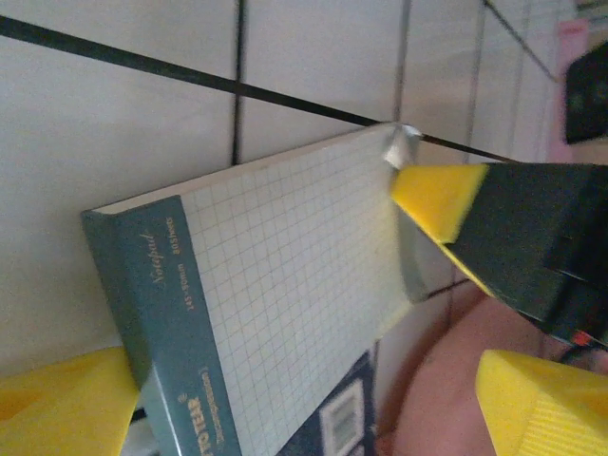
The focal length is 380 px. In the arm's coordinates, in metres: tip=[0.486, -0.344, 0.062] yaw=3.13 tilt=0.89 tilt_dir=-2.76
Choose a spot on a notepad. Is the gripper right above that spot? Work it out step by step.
Notepad: pixel (286, 304)
Going straight down, the gripper lands at: (244, 339)
Error right in the image ≈ 0.018 m
Error up in the image ≈ 0.005 m
Image right, in the arm's axes = (cos(yaw), sin(yaw)) = (cos(3.13), sin(3.13)) = (-1.000, 0.012)
Image up, in the arm's axes = (-sin(yaw), cos(yaw)) = (-0.012, -1.000)
Move = error right * image right + error up * image up = 0.018 * (-1.000, 0.012) + 0.005 * (-0.012, -1.000) = (-0.018, -0.005) m
Target = tip + move = (0.486, -0.344) + (-0.018, -0.005) = (0.468, -0.349) m
Distance to move = sqrt((-0.018)^2 + (-0.005)^2) = 0.019 m
Lined up (within 0.02 m)? 0.019 < 0.02, so yes
